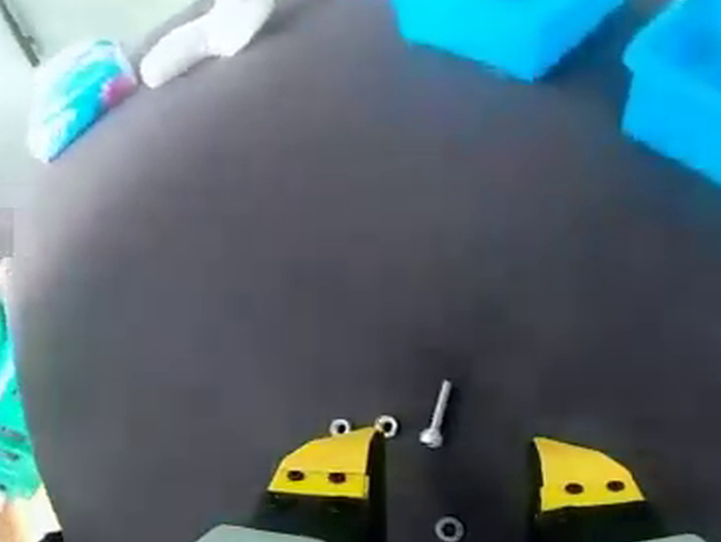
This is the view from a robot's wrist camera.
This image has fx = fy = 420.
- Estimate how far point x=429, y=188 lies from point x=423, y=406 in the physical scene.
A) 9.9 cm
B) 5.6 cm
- A)
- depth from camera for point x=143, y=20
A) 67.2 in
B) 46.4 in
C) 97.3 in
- B)
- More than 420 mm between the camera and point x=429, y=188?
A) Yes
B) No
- B)
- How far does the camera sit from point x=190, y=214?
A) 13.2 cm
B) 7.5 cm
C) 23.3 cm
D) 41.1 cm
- C)
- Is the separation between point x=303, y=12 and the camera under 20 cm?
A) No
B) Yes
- A)
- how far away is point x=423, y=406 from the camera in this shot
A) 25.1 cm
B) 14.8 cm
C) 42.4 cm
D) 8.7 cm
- B)
